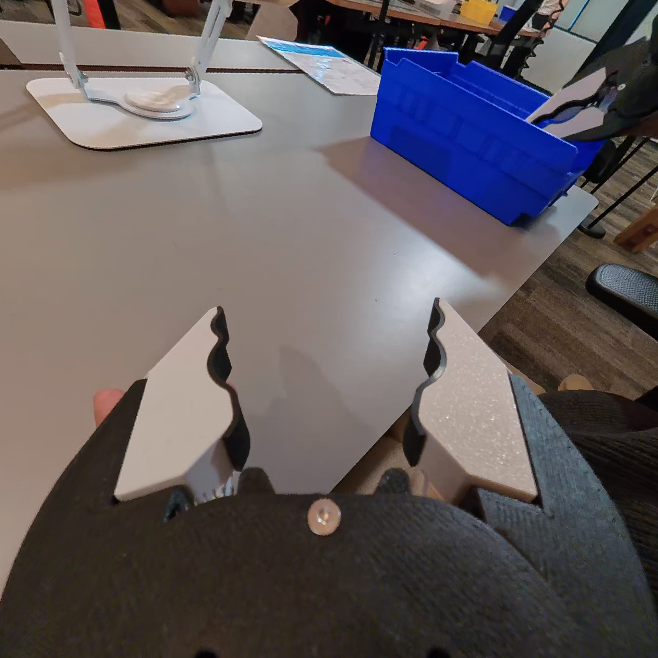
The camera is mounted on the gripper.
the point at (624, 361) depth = 139.7 cm
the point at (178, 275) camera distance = 21.5 cm
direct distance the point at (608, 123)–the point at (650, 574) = 45.3 cm
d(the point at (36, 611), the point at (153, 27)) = 427.2 cm
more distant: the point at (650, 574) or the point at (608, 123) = the point at (608, 123)
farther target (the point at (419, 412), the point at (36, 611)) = the point at (419, 412)
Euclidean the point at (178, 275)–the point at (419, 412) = 21.0 cm
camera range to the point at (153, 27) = 265.9 cm
